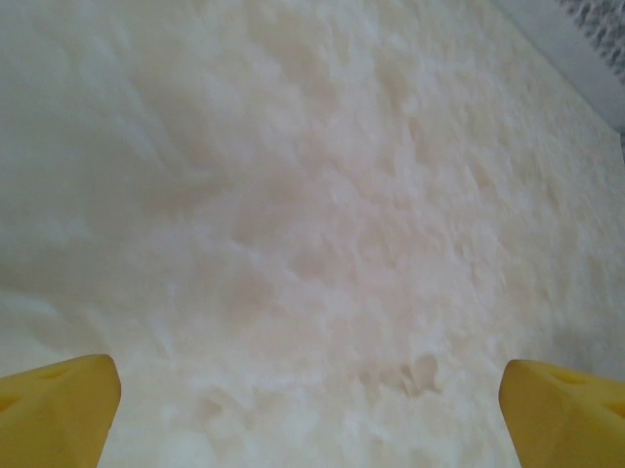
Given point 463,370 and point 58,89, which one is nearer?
point 58,89

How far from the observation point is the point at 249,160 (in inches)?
8.15

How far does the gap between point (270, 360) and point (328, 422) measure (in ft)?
0.164

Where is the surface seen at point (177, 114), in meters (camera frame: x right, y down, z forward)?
(-0.063, -0.060, 0.187)

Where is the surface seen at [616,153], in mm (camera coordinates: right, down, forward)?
(546, -147, 668)

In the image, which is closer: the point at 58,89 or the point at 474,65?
the point at 58,89

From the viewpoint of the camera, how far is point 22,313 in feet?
0.448

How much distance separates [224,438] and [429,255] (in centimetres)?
18.9

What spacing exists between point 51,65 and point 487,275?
331 millimetres

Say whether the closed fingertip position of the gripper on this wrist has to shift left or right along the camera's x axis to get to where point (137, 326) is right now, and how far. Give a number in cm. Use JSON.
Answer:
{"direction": "left", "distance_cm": 7.1}

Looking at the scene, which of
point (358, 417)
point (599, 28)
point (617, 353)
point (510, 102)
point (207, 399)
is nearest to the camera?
point (207, 399)

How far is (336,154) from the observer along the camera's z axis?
9.73 inches

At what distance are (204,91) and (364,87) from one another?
0.421 feet

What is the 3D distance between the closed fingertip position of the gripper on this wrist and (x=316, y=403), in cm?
12.2

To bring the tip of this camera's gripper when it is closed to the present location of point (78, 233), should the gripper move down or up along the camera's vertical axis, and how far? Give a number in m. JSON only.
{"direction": "up", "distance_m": 0.036}

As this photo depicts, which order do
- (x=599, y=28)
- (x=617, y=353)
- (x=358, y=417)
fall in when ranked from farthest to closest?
1. (x=599, y=28)
2. (x=617, y=353)
3. (x=358, y=417)

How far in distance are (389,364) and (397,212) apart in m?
0.104

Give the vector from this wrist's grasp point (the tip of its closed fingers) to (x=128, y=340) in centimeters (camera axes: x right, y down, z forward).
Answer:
(-7.3, 0.8, 6.1)

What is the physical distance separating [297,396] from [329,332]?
0.127 feet

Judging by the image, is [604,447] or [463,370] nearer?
[604,447]

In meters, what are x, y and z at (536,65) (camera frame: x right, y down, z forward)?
(0.307, -0.228, 0.505)

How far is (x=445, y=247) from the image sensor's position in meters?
0.301

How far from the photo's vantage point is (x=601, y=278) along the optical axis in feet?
1.641

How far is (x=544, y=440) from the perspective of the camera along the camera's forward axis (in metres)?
0.079

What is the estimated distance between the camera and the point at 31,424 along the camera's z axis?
0.219 ft

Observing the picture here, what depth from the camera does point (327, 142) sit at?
0.244 m

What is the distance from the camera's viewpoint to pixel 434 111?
328mm
